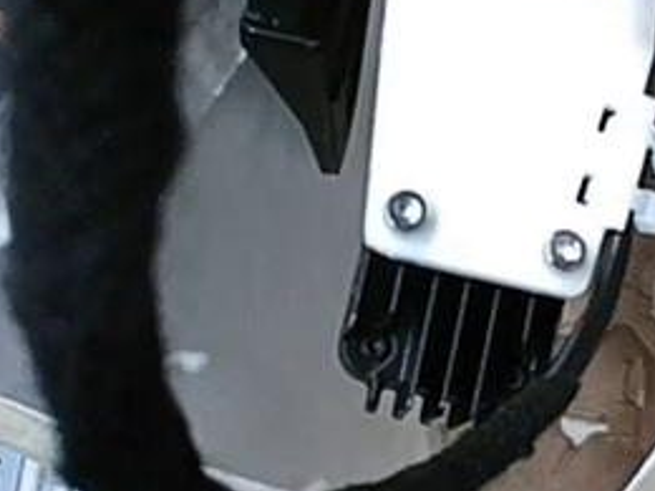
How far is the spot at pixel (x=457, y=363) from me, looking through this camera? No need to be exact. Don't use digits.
thirteen centimetres
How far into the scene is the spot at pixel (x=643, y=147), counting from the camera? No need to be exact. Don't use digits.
thirteen centimetres
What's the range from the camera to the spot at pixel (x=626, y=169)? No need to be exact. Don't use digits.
thirteen centimetres
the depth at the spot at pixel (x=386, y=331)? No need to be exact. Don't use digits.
fourteen centimetres
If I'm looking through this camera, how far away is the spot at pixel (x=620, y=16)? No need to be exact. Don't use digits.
fourteen centimetres
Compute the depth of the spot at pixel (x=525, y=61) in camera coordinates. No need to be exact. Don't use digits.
fourteen centimetres
